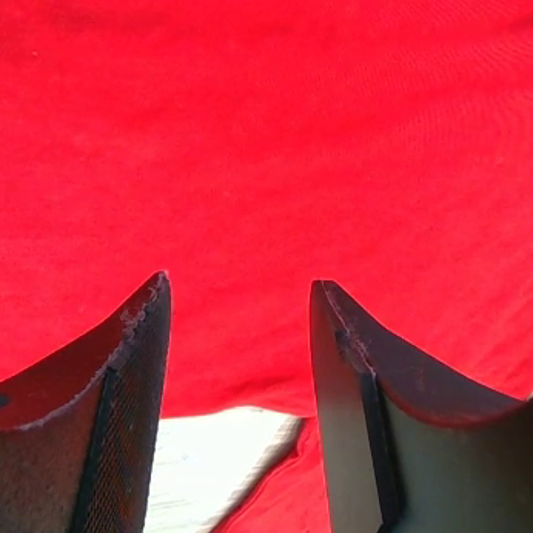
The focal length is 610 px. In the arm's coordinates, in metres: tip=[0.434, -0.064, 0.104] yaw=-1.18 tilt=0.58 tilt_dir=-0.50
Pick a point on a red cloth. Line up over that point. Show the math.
Red cloth: pixel (418, 74)
Spot straight below the gripper: (134, 150)
Error right in the picture ≈ 0.126 m
Error up in the picture ≈ 0.012 m
Picture right, in the arm's axes = (cos(yaw), sin(yaw)) = (cos(-1.18), sin(-1.18)) = (0.381, -0.925)
Picture up, in the arm's axes = (-sin(yaw), cos(yaw)) = (0.925, 0.381)
Move = error right × picture right + error up × picture up = 0.126 × (0.381, -0.925) + 0.012 × (0.925, 0.381) = (0.059, -0.112) m
Target = tip + move = (0.434, -0.064) + (0.059, -0.112) = (0.493, -0.176) m
Distance to move = √(0.059² + (-0.112)²) = 0.127 m
Lined up already (within 0.02 m)? 0.127 ≥ 0.02, so no
